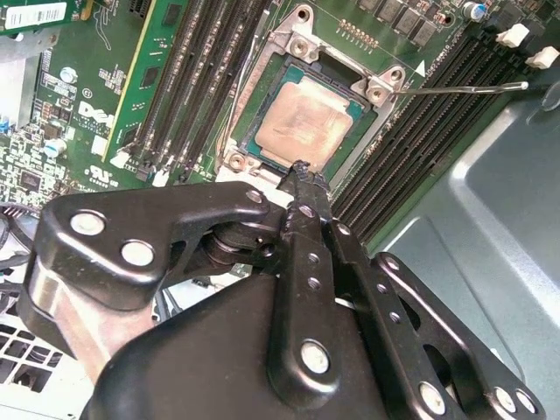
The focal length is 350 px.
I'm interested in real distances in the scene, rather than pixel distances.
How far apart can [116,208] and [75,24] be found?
14.2cm

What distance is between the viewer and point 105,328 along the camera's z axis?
61mm

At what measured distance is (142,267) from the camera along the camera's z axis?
0.066 m

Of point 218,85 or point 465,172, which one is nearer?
point 218,85

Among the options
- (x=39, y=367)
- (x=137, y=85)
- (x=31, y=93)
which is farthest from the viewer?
(x=39, y=367)

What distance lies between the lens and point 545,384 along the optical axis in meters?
0.120

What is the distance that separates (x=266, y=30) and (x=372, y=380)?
6.15 inches

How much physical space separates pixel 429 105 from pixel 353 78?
45mm

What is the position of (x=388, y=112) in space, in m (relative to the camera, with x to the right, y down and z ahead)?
(0.060, -0.052, 0.188)

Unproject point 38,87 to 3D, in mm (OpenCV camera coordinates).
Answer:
(-128, -65, 183)

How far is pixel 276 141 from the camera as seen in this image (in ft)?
0.628

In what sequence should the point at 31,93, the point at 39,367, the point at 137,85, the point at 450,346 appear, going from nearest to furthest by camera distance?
1. the point at 450,346
2. the point at 137,85
3. the point at 31,93
4. the point at 39,367

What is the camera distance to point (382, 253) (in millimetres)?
123

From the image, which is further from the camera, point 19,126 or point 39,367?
point 39,367

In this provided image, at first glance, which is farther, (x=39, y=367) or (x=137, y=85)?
(x=39, y=367)

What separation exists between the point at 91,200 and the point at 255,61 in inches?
5.01

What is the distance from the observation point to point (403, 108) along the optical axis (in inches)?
7.39

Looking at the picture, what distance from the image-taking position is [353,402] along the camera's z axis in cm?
6.5

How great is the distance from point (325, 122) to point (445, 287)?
0.106 meters

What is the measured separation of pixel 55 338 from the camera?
0.071 meters

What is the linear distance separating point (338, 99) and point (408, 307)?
0.114m

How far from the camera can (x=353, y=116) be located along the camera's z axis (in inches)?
7.27

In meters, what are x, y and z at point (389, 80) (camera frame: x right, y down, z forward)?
(0.058, -0.066, 0.178)
